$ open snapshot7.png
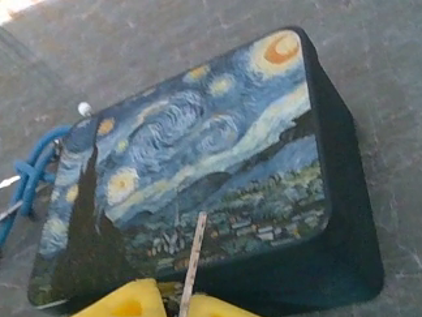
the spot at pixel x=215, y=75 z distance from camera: 0.283 m
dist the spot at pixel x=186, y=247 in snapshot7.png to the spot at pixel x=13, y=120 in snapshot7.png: 0.418 m
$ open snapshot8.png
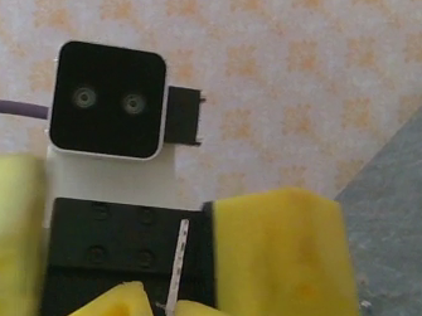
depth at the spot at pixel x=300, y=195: 0.103 m
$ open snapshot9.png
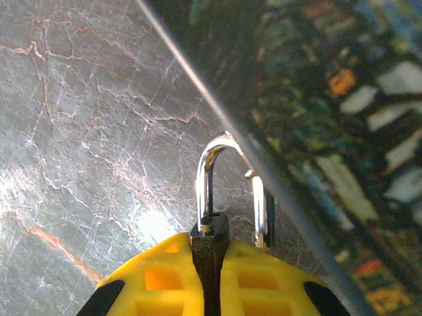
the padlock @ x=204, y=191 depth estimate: 0.078 m
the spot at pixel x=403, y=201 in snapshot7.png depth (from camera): 0.268 m
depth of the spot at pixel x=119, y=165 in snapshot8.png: 0.176 m
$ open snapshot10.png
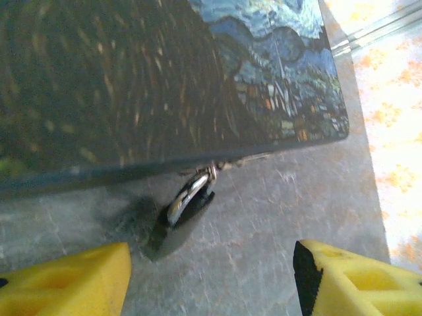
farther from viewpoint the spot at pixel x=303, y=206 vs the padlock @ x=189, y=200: the spot at pixel x=303, y=206
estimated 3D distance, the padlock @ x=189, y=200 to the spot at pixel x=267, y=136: 0.041 m
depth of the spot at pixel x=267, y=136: 0.072 m
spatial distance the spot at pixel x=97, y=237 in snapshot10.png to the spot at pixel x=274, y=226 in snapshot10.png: 0.139 m
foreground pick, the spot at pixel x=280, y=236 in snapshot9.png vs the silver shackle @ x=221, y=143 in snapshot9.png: the silver shackle @ x=221, y=143 in snapshot9.png
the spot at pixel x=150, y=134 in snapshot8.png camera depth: 0.180 m
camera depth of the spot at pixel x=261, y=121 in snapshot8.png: 0.744 m
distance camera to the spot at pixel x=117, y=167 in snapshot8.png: 0.175 m
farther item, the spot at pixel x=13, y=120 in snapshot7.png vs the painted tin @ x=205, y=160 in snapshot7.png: the spot at pixel x=13, y=120 in snapshot7.png
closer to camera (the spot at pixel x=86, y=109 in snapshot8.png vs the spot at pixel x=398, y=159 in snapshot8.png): the spot at pixel x=86, y=109 in snapshot8.png
